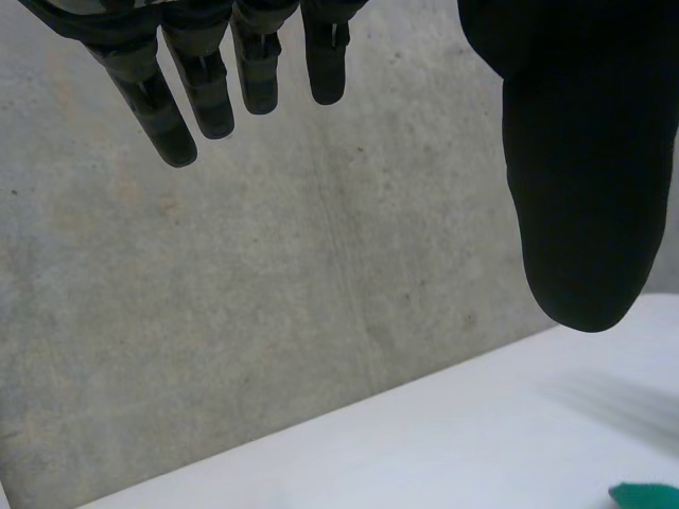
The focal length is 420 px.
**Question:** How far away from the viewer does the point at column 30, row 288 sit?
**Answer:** Approximately 592mm.

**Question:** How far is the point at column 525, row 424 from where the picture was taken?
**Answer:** Approximately 541mm.

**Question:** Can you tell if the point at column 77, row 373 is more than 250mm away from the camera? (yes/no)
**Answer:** Yes.

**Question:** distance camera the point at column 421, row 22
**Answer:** Approximately 741mm.

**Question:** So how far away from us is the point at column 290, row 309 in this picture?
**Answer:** Approximately 696mm.

